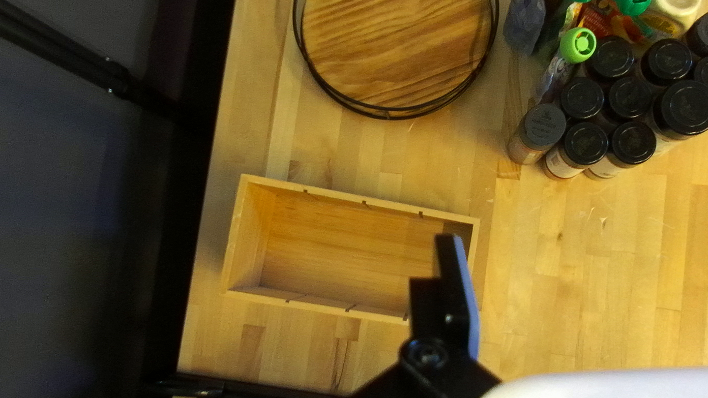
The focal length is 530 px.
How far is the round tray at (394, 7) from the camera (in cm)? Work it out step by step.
Actual size: about 24.7 cm
Edge pixels: (293, 25), (497, 25)
Size in pixels = 497 - 293 = 204 px
Distance = focal length * actual size / size in pixels = 530 * 24.7 / 204 = 64.2 cm
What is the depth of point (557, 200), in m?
0.63
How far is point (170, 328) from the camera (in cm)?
88.8
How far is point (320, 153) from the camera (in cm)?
65.9
